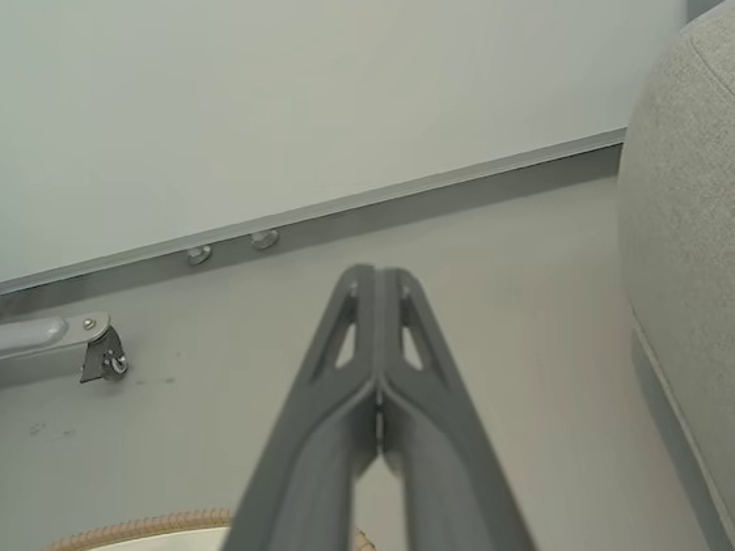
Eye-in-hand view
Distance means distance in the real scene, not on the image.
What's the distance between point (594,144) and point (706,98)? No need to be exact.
411 mm
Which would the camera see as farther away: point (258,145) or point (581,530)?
Point (258,145)
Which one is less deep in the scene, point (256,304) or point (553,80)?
Point (553,80)
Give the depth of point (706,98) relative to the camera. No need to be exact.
343 mm
